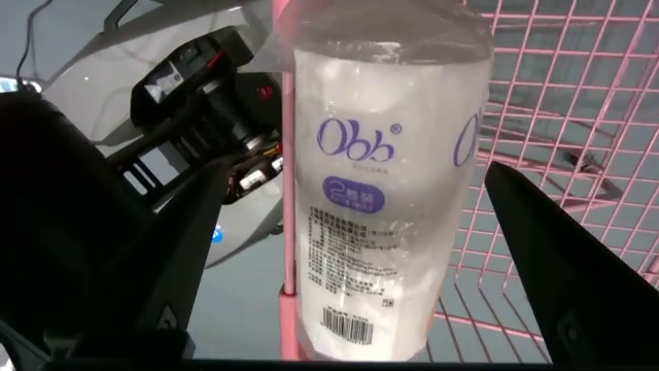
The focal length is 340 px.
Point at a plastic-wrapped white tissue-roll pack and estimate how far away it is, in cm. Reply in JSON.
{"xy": [394, 55], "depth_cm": 10.4}
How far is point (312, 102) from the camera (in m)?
0.122
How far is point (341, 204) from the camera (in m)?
0.131
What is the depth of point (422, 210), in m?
0.129
